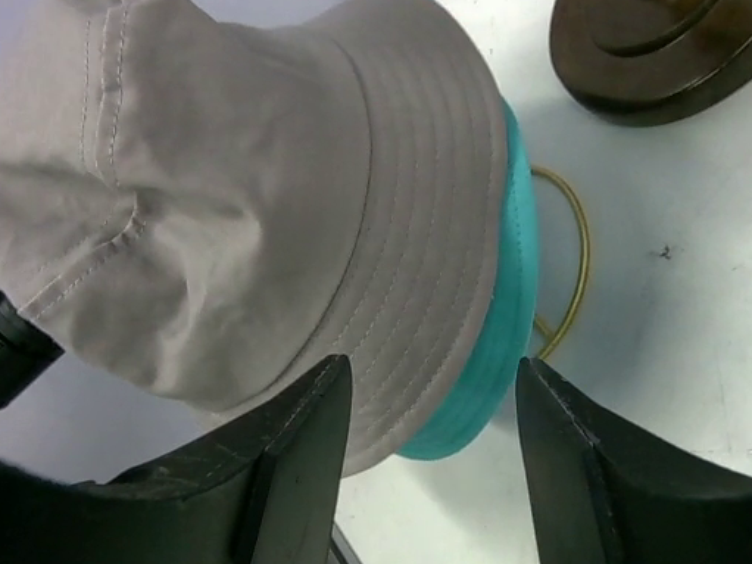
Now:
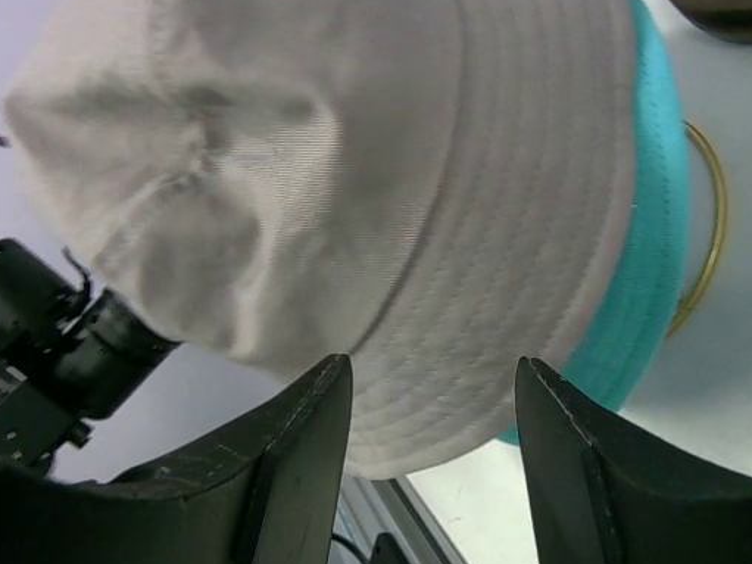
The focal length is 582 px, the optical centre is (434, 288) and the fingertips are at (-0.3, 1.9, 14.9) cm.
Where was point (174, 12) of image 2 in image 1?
[124, 122]
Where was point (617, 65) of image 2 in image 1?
[491, 180]
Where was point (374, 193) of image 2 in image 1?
[289, 278]
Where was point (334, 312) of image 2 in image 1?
[249, 365]
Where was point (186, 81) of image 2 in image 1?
[132, 181]
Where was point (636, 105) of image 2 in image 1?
[503, 211]
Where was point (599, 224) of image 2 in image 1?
[465, 310]
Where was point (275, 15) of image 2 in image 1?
[214, 129]
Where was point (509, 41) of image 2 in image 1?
[408, 157]
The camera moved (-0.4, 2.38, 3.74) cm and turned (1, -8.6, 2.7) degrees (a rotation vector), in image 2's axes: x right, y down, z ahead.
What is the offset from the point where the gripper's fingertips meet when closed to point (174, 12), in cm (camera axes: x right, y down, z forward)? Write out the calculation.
Same point in image 1: (124, 122)
Lens distortion: small
Without the rotation = (124, 122) rotated by (-1, 8.6, -2.7) degrees = (223, 155)
Parallax in y = 155 - 12 = 143 px
Pixels from centre = 155 - 288 = -133 px
Depth = (focal length * move down - pixels from centre * move ahead) / parallax = (582 * 2.38 - (-133) * 3.74) / 143 = (1385.16 - (-497.42)) / 143 = 1882.58 / 143 = 13.2 cm
Right of the camera = (x - centre x) * depth / focal length = (174 - 434) * 13.2 / 582 = -5.9 cm
Down from the camera = (y - centre y) * depth / focal length = (12 - 288) * 13.2 / 582 = -6.3 cm
Offset = (right, down, depth) - fingertips = (-5.9, -6.3, 13.2) - (-0.3, 1.9, 14.9) = (-5.6, -8.2, -1.7) cm
Between the fingers? no
